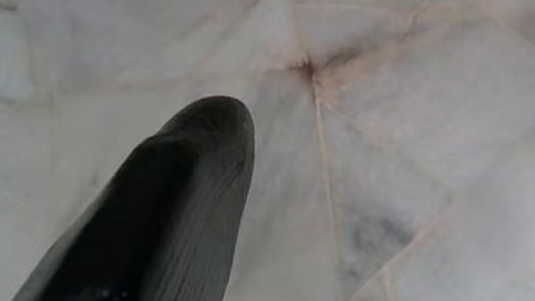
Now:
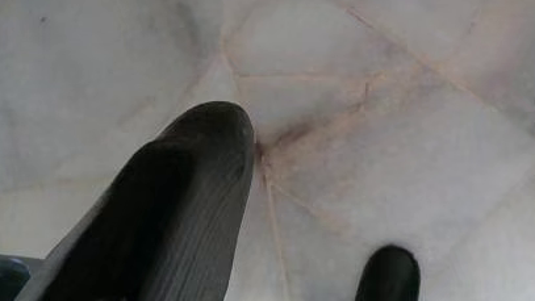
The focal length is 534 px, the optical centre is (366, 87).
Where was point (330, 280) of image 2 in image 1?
[371, 189]
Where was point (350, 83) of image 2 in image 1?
[399, 14]
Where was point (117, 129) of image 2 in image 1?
[176, 43]
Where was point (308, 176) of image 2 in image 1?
[355, 94]
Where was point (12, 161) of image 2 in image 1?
[74, 66]
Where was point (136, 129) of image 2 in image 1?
[194, 44]
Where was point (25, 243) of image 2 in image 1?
[81, 142]
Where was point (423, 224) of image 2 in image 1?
[461, 143]
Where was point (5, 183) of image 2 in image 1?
[66, 86]
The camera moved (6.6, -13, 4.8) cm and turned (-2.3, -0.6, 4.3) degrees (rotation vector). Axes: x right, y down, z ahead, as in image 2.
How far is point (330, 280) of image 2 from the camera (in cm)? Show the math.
In image 1: (371, 189)
Lens distortion: small
Without the rotation = (371, 189) rotated by (2.3, 0.6, -4.3) degrees = (383, 166)
Shift in y = 166 - 280 = -114 px
Pixels from centre = 166 - 87 = 79 px
Depth = (focal length × move down - pixels from centre × move ahead) / shift = (534 × (-13) - 79 × 4.8) / (-114) = (-6942 - 379.2) / (-114) = -7321.2 / (-114) = 64.2 cm
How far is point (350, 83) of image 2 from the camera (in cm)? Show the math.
In image 1: (399, 14)
Lens distortion: small
Without the rotation = (399, 14) rotated by (2.3, 0.6, -4.3) degrees = (398, -11)
Shift in y = -11 - 83 = -94 px
Pixels from centre = -11 - 87 = -98 px
Depth = (focal length × move down - pixels from centre × move ahead) / shift = (534 × (-13) - (-98) × 4.8) / (-94) = (-6942 - (-470.4)) / (-94) = -6471.6 / (-94) = 68.8 cm
